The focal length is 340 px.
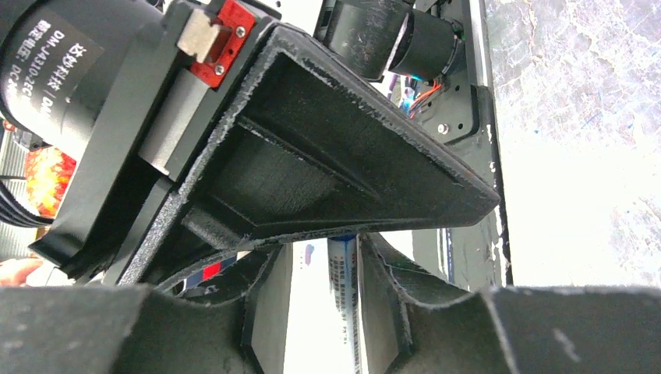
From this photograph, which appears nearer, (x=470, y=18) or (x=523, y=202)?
(x=523, y=202)

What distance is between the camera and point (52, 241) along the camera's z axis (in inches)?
3.74

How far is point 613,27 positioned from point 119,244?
12.00 inches

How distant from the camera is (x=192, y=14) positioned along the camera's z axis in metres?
0.072

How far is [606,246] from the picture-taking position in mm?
213

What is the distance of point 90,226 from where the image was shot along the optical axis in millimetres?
94

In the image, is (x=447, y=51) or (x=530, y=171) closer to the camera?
(x=530, y=171)

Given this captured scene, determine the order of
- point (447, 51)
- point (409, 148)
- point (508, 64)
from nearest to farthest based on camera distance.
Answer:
point (409, 148), point (508, 64), point (447, 51)

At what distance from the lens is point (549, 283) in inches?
9.58

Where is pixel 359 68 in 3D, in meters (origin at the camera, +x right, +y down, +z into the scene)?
(0.027, -0.105, 0.295)

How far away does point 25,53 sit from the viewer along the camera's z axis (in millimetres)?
90

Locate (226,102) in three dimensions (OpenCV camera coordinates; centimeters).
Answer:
(-2.4, -2.0, 8.0)

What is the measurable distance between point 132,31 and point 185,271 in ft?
0.240

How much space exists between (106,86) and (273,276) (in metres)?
0.068

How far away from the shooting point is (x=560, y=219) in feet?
0.788

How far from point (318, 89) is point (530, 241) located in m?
0.243

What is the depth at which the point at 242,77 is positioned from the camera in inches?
3.06
